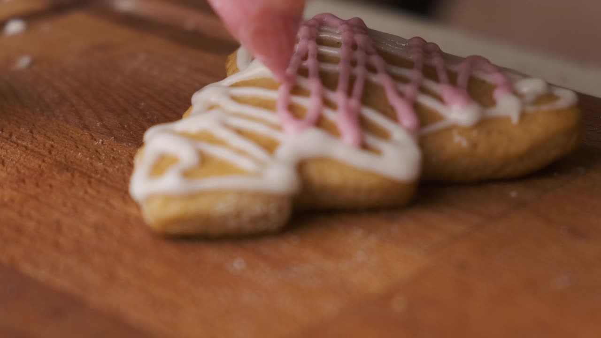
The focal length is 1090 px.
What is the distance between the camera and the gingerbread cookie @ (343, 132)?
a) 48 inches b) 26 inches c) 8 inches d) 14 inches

c

